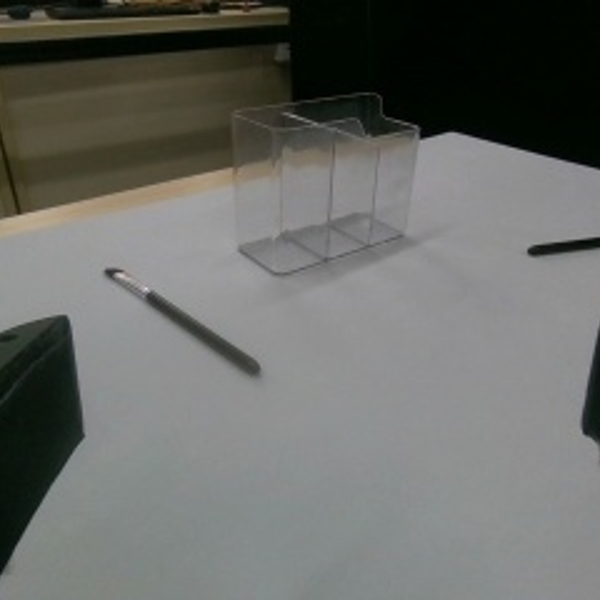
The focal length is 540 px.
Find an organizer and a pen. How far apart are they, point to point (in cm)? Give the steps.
Organizer: at (323, 153), depth ≈ 34.5 cm
Pen: at (116, 273), depth ≈ 36.8 cm
Gap in the image plane ≈ 15.8 cm
Depth gap = 36.8 - 34.5 = 2.3 cm
Distance = √(gap in the image plane² + depth gap²) = √(15.8² + 2.3²) = 16.0 cm
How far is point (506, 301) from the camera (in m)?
0.348
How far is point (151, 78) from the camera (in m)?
1.579
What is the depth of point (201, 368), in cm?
28.8
